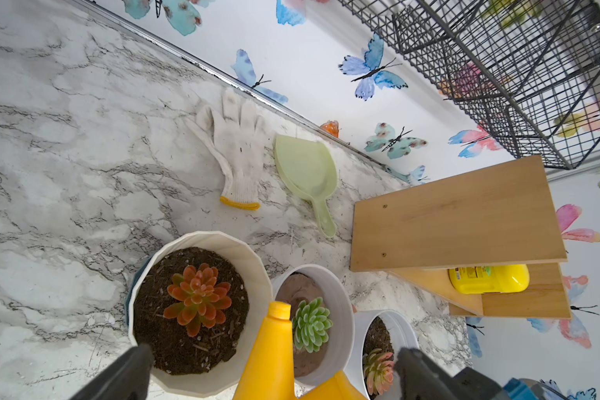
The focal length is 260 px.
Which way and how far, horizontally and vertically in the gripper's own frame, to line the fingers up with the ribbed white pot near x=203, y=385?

left: 6.5 centimeters, down: 15.7 centimeters

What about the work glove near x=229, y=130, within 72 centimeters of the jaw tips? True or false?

true

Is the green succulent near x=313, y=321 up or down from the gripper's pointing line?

down

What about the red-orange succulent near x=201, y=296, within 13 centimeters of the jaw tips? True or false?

false

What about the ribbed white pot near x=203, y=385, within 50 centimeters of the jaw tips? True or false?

true

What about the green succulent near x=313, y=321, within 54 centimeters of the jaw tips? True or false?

true

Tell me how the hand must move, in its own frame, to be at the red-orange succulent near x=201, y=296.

left: 7.2 centimeters, down: 9.9 centimeters, forward: 13.4 centimeters

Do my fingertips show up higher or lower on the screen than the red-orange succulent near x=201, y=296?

lower

